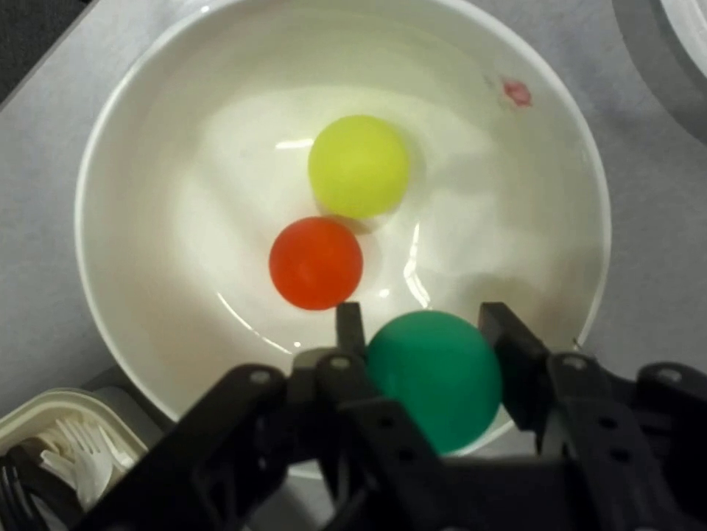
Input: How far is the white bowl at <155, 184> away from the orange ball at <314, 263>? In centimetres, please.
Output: 7
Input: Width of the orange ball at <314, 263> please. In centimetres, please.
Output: 4
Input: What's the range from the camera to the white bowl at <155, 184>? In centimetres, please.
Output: 21
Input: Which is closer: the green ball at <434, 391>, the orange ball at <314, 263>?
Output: green ball
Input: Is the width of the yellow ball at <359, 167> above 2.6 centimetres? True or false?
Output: True.
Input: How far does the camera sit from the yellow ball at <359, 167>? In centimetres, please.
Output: 21
